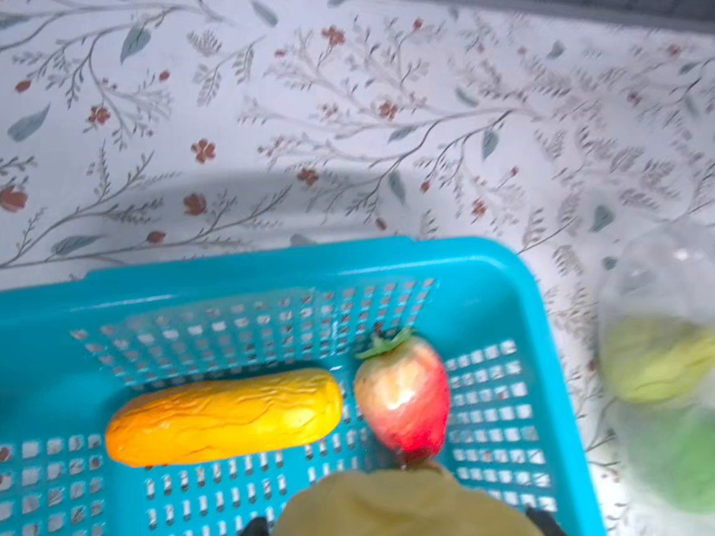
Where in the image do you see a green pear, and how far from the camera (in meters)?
(655, 359), 0.267 meters

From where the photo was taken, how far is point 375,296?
8.54 inches

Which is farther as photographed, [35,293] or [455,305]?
[455,305]

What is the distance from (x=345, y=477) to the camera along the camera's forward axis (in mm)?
78

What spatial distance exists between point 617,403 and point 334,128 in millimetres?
300

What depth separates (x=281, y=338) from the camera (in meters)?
0.233

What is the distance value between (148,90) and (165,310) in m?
0.205

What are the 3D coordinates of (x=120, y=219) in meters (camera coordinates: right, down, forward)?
(-0.154, -0.028, 0.292)

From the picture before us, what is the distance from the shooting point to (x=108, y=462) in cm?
24.1

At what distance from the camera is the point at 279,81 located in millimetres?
345

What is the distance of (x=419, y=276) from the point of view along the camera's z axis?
20.6cm

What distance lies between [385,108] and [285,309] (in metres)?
0.212

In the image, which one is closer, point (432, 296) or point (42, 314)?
point (42, 314)

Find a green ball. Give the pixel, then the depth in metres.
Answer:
[701, 462], 0.242 metres

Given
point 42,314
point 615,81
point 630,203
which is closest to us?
point 42,314

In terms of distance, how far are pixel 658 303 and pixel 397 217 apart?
0.238 m

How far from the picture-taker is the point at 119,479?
242 mm

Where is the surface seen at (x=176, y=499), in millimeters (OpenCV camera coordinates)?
(-104, 126, 244)

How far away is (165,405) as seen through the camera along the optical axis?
223mm
